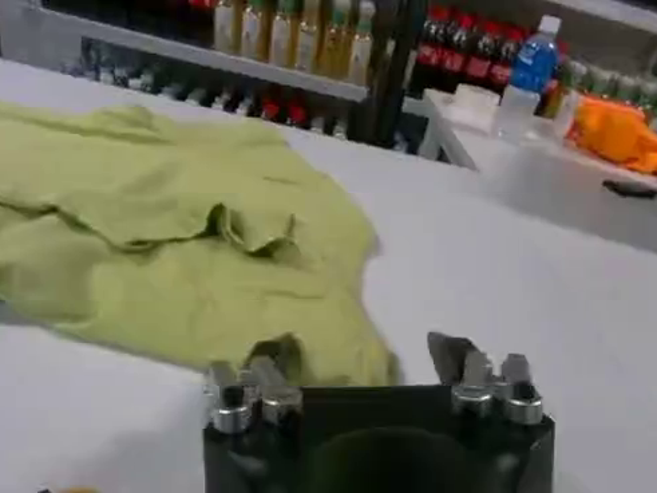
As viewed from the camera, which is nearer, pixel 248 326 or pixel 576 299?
pixel 248 326

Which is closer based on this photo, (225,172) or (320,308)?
(320,308)

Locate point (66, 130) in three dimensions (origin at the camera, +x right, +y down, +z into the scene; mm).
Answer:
(-233, -103, 407)

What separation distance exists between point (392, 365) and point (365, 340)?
0.78 inches

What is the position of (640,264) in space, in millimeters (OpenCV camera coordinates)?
(324, 19, 439)

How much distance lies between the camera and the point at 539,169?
2.211ft

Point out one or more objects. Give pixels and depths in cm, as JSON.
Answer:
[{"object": "T-shirt", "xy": [146, 228], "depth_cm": 29.3}]

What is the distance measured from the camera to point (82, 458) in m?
0.168

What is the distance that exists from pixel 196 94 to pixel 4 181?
1116 mm

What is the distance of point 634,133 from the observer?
0.806 m

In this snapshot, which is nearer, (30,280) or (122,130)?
(30,280)

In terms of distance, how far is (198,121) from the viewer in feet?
1.670

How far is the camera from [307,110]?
1.365 m

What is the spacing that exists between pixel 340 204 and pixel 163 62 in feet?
4.062

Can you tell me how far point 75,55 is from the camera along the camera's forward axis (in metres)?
1.402

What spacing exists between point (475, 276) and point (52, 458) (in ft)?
0.948

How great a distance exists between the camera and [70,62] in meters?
1.364

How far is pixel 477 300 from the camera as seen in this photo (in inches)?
12.44
